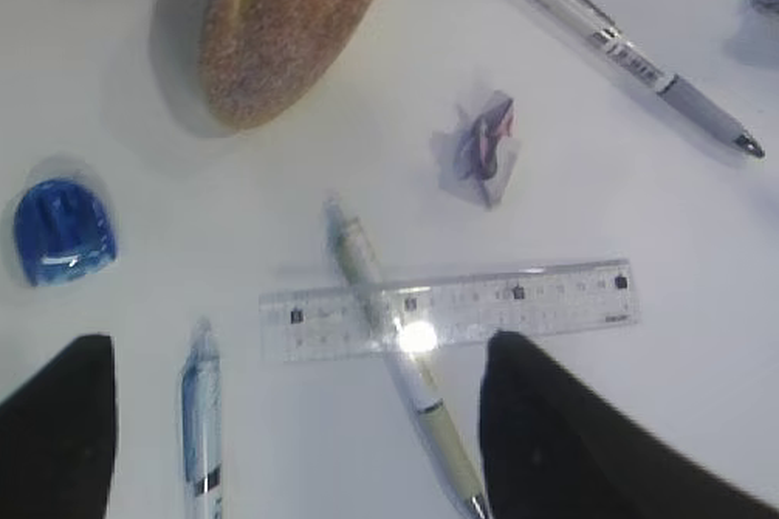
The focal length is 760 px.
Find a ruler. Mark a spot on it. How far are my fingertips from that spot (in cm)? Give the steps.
Where the fingertips would meet: pixel (299, 388), depth ≈ 12.0 cm
Ruler: pixel (539, 301), depth ≈ 33.5 cm
Forward = object depth - fingertip depth = 33.5 - 12.0 = 21.5 cm
Right of the fingertips ≈ 10.9 cm
Down from the fingertips ≈ 1.8 cm
Total distance = √(forward² + right² + down²) = √(21.5² + 10.9² + 1.8²) = 24.2 cm
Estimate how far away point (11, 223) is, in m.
0.320
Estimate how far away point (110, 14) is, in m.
0.338
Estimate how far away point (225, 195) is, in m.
0.330
